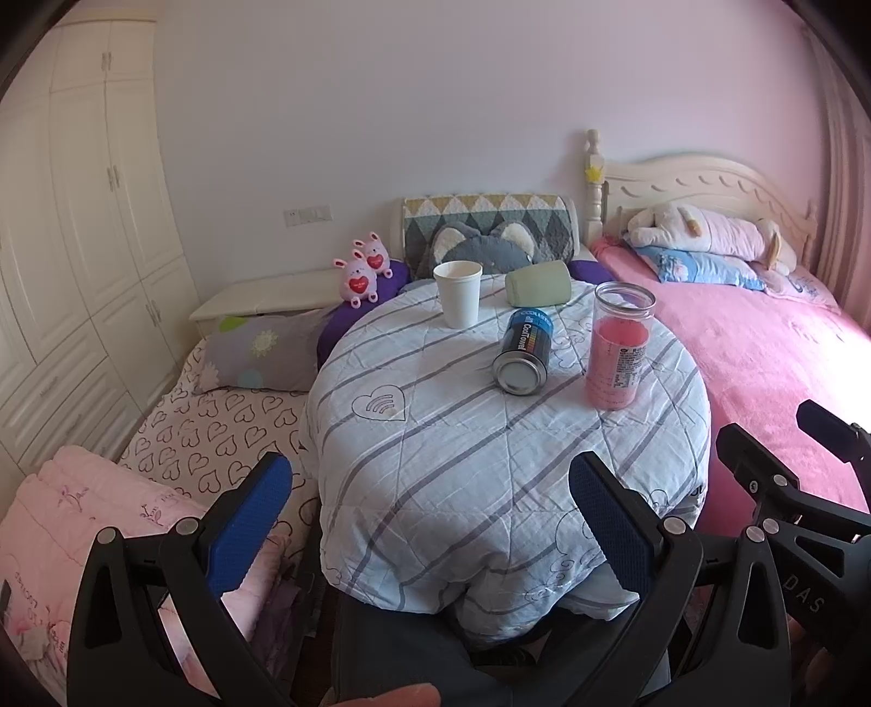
[INFO] pixel of the round table: (x=436, y=435)
[INFO] heart-print bed in frame: Y
[INFO] pixel of the dark blue can: (x=524, y=351)
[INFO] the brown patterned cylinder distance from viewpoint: not in the image
